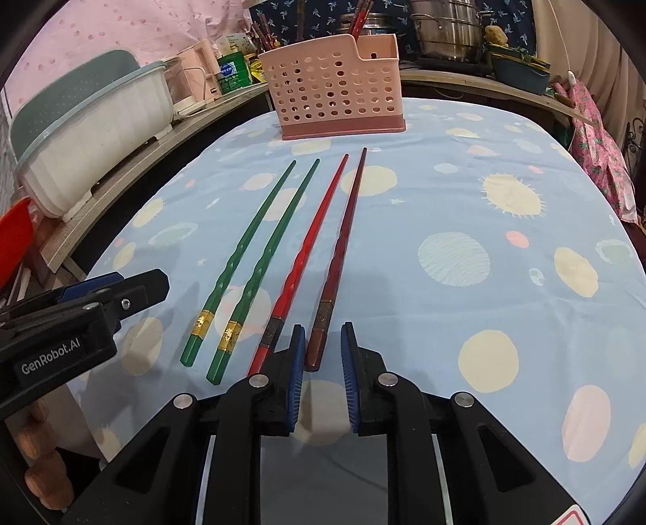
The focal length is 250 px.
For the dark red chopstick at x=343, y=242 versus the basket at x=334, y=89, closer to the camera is the dark red chopstick.
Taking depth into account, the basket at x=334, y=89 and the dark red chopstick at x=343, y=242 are 23 centimetres apart.
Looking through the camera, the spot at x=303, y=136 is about 33 centimetres away.
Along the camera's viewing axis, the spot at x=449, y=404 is 6 centimetres out.
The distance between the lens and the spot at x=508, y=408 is 8 centimetres.
